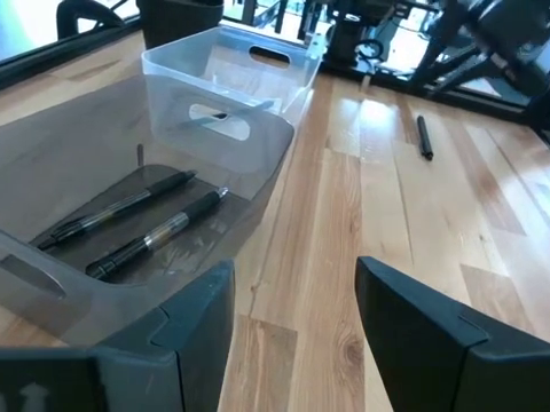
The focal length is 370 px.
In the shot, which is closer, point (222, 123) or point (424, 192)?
point (222, 123)

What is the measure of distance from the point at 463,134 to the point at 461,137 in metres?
0.02

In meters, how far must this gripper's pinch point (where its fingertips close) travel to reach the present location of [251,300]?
0.15

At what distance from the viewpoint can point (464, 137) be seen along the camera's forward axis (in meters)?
0.58

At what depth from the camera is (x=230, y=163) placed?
325 mm

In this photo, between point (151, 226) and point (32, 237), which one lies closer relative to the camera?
point (32, 237)

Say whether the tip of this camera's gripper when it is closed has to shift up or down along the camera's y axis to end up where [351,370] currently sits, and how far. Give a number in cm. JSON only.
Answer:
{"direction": "down", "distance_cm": 7.9}

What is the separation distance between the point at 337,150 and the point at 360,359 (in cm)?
27.4

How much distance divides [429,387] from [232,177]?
27.7cm

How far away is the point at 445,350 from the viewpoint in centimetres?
6.4

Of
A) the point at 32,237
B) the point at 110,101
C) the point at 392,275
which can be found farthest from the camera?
the point at 110,101

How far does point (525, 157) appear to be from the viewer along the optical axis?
1.868 ft

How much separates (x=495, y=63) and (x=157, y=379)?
48.5cm

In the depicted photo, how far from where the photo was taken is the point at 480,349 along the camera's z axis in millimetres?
58

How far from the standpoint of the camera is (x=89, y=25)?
58.5 cm

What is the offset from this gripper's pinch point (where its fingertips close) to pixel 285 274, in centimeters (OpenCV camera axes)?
(0.2, 3.0, 16.5)

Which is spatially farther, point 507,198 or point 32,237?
point 507,198

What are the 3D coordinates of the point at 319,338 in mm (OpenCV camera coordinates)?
(28, 85, 238)

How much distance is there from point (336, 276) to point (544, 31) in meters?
0.31

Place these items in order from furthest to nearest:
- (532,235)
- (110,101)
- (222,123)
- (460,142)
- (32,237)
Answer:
(460,142) > (532,235) > (222,123) > (110,101) > (32,237)

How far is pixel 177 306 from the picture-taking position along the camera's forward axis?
73 millimetres

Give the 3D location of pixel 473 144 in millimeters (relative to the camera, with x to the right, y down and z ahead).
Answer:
(297, -92, 566)

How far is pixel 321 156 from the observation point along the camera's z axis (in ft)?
1.42

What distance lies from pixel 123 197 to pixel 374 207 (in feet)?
0.77

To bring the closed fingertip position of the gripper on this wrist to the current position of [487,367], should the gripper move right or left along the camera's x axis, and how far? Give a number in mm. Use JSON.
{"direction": "right", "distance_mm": 25}

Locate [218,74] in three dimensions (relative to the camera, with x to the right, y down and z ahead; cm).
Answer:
(-7.8, -17.9, 50.5)

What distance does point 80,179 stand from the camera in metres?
0.27
